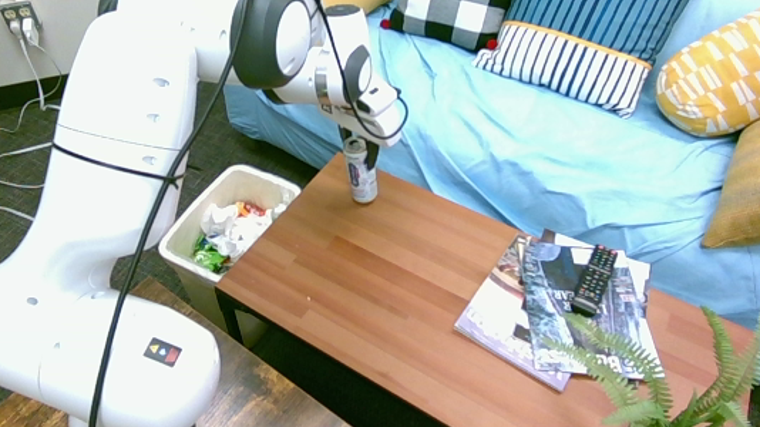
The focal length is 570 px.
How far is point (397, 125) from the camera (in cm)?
103.5
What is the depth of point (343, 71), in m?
0.885
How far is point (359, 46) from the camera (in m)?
0.920
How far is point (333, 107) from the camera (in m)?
1.111
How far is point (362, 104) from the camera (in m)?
1.003
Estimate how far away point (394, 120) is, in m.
1.025
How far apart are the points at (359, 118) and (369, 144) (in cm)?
6.4
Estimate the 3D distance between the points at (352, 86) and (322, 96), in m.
0.052
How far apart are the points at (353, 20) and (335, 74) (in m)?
0.105
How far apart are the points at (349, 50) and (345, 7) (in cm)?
8.5
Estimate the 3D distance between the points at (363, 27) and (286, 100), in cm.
17.7
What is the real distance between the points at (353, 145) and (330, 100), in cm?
27.1
